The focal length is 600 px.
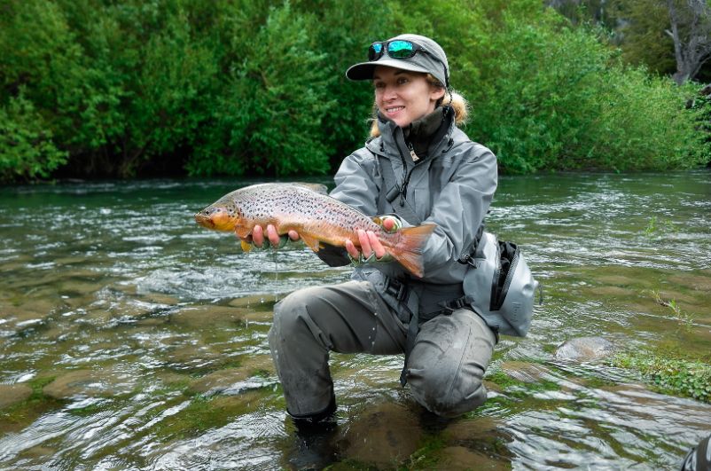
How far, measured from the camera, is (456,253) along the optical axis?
10.2ft

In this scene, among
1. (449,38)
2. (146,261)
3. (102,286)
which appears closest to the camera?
(102,286)

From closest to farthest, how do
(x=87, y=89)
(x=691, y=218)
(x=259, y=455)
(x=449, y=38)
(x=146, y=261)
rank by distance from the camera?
1. (x=259, y=455)
2. (x=146, y=261)
3. (x=691, y=218)
4. (x=87, y=89)
5. (x=449, y=38)

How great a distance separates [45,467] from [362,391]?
69.6 inches

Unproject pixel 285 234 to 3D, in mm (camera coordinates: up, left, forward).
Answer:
(5, 369, 3201)

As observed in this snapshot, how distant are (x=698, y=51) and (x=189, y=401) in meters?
51.2

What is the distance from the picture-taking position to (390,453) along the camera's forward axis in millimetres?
3004

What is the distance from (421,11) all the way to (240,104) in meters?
13.7

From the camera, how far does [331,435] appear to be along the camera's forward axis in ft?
10.5

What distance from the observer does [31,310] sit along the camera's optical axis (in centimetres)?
584

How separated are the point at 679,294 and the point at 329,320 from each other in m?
4.26

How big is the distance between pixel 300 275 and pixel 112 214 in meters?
7.43

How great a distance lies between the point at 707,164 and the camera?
2873 centimetres

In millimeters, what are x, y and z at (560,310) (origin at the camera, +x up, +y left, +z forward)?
(-685, -1866, 5496)

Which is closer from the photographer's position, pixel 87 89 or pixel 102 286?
pixel 102 286

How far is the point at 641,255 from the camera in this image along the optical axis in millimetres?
7965

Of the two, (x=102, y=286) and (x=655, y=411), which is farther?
(x=102, y=286)

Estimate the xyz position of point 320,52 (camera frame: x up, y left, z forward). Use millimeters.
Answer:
(7454, 1429, 24672)

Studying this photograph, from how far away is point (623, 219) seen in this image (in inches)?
450

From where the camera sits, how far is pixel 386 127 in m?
3.34

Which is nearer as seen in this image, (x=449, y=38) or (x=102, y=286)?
(x=102, y=286)

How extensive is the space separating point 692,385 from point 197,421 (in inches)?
116

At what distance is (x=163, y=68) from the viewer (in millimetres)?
22531
